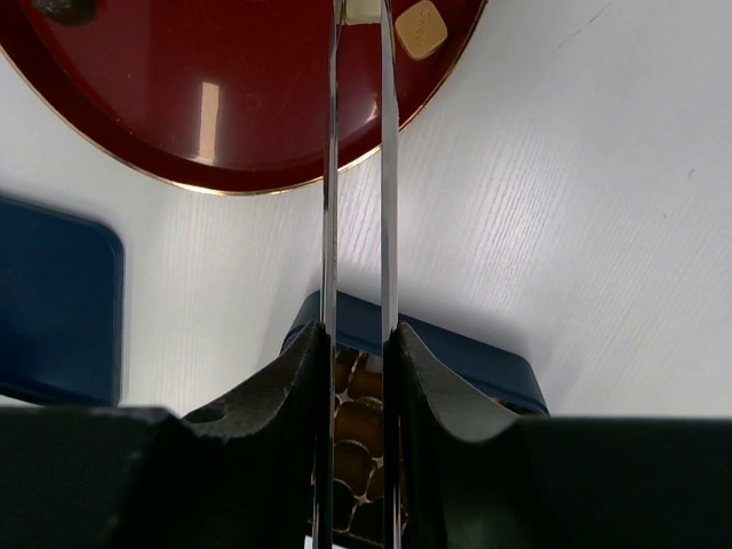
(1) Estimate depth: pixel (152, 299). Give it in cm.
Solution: 34.7
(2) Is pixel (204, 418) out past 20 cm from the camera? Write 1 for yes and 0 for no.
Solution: 0
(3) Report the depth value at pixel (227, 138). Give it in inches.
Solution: 11.3
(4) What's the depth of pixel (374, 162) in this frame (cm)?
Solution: 28.7
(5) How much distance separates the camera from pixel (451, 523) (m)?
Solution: 0.062
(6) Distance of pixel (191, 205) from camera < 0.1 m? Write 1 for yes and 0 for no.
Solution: 0
